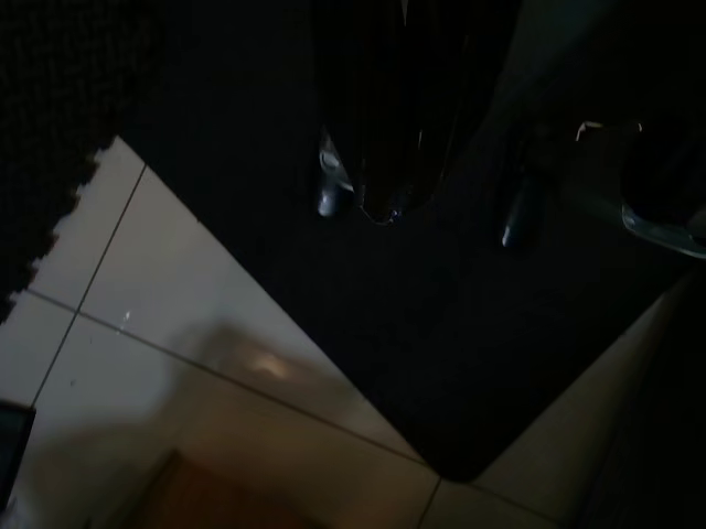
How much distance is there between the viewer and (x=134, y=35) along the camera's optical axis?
51.6 cm

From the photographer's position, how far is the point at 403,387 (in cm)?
62.4

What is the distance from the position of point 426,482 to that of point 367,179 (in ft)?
2.161

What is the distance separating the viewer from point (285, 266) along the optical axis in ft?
1.969

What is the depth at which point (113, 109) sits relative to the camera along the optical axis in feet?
1.771

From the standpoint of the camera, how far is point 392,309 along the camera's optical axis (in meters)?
0.614

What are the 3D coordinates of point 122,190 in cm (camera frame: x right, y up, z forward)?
(-30.6, 10.5, 57.2)

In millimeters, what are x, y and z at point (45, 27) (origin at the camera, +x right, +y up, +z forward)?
(-321, 253, 449)

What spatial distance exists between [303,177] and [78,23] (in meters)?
0.299

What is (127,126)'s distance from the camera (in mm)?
564

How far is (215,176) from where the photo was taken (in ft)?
1.913

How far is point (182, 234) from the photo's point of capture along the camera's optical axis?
58.6 cm

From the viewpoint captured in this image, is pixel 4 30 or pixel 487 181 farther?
pixel 487 181

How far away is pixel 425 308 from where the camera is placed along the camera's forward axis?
0.616 meters

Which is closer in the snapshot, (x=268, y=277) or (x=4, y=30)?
(x=4, y=30)

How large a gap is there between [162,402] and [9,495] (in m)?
0.230

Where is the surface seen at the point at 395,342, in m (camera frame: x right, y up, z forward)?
(0.059, -0.103, 0.618)

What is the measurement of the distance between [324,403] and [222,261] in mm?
246

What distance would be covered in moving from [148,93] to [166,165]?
95 millimetres

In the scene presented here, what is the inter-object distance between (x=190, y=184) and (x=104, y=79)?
0.501 feet
